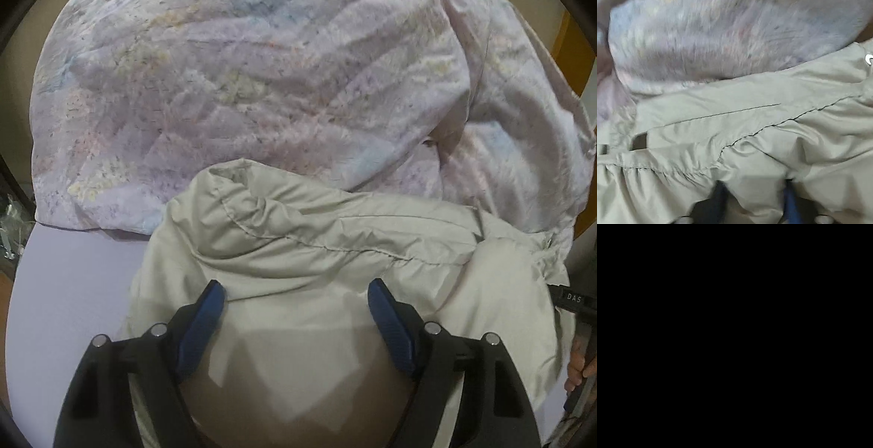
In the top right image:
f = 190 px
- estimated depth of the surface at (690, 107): 5.8 inches.
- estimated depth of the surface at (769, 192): 4.3 inches.
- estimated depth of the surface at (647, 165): 5.6 inches.
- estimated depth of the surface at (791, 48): 6.0 inches.
